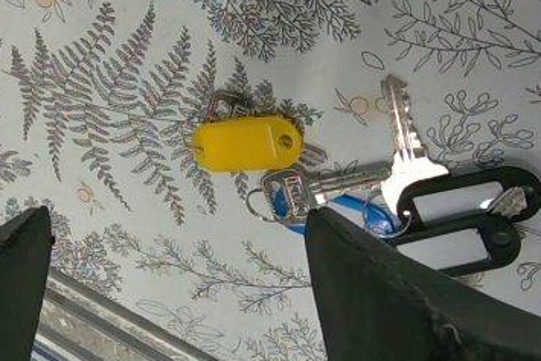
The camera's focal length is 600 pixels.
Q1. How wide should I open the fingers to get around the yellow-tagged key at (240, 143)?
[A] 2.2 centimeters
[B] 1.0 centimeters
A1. A

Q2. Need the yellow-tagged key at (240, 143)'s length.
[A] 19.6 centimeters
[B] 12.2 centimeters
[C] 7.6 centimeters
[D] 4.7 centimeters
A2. D

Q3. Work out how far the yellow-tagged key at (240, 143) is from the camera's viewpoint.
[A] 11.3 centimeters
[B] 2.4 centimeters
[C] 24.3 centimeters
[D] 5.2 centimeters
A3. C

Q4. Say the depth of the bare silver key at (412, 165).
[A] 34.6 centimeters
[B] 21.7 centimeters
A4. B

